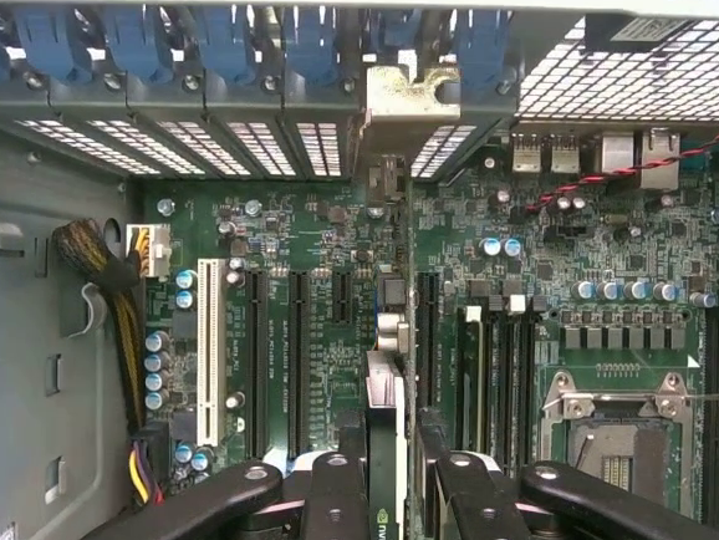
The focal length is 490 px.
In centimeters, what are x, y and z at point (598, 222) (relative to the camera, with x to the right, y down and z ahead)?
(11.7, -2.3, 23.8)

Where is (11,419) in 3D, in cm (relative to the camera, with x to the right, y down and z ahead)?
(-11.1, 4.8, 15.6)

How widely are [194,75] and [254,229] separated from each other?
115 mm

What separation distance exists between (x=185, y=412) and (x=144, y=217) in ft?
0.314

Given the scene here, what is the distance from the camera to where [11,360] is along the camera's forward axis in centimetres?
15.5

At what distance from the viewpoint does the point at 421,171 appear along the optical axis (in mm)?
210

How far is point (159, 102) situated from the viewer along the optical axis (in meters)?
0.128

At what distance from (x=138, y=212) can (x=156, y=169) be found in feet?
0.105

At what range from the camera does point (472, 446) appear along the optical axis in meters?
0.233

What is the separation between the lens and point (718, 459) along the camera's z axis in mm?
237

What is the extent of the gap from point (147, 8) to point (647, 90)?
0.518 ft

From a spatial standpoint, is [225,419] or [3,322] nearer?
[3,322]

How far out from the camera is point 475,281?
234 mm

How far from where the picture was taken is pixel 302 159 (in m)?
0.193

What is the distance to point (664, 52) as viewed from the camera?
138 millimetres

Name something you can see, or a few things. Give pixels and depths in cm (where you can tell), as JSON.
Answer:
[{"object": "motherboard", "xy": [562, 280], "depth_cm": 23.7}, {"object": "gpu", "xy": [385, 378]}]

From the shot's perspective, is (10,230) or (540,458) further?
(540,458)
